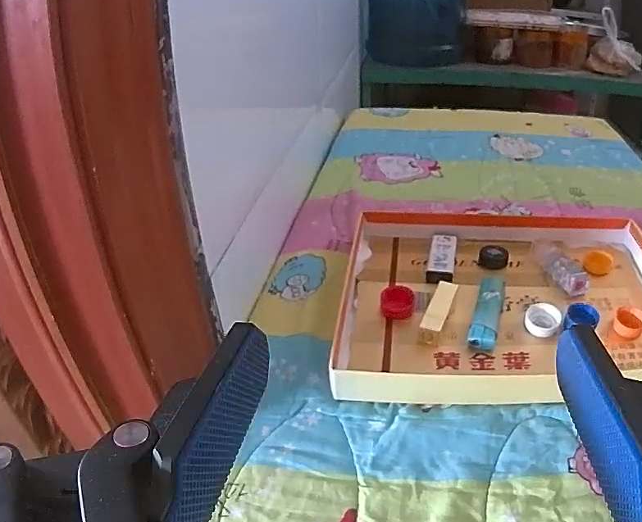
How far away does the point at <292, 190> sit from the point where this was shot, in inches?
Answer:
23.2 in
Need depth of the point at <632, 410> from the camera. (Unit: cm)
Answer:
7.9 cm
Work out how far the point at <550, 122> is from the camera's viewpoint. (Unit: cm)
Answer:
83.5 cm
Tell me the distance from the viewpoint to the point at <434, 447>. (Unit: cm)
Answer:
32.4 cm
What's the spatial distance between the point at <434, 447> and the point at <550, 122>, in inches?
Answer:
28.5 in
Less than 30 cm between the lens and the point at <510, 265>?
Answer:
no
